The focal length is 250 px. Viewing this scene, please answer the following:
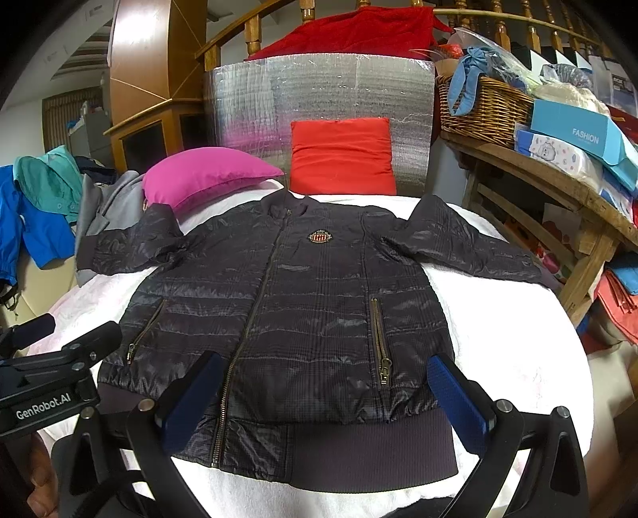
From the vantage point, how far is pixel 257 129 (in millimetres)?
889

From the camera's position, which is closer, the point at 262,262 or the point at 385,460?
the point at 385,460

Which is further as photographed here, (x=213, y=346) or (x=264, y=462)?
(x=213, y=346)

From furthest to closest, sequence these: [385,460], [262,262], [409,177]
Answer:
1. [409,177]
2. [262,262]
3. [385,460]

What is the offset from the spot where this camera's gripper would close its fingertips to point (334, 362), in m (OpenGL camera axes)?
(0.011, -0.058, -0.135)

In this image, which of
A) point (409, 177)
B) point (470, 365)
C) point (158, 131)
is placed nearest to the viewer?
point (470, 365)

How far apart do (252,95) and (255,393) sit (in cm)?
106.8

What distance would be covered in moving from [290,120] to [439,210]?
76.8cm

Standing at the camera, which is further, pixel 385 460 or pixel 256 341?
pixel 256 341

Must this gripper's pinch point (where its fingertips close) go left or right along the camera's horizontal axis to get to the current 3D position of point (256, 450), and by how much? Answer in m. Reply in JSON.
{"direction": "left", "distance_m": 0.065}

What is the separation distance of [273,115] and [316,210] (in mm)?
590

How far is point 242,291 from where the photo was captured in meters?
0.37

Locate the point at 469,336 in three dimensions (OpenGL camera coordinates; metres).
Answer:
(0.203, -0.083, -0.291)

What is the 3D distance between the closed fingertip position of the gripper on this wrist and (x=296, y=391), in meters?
0.14

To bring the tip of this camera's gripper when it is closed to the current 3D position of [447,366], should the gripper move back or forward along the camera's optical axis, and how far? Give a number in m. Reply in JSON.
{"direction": "back", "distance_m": 0.038}

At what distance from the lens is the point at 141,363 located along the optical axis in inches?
9.76

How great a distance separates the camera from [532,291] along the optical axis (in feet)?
1.19

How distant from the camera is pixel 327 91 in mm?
780

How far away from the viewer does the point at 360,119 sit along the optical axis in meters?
0.83

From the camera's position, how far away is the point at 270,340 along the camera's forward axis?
0.29 m

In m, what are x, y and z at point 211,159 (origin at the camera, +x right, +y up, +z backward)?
(-0.302, 0.317, -0.558)

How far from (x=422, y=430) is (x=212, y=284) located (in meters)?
0.37

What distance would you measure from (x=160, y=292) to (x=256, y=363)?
24.5cm

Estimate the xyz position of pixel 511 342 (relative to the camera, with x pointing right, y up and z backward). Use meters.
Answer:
(0.278, -0.096, -0.275)

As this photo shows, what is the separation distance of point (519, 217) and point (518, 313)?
0.61 m

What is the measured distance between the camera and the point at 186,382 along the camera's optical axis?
78mm

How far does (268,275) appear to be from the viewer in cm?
40.2
